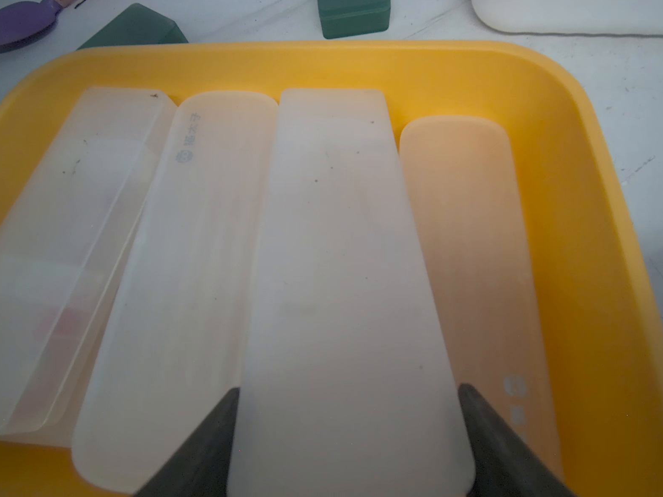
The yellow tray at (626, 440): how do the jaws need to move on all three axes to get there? right by 110 mm, down by 30 mm, forward by 7 mm
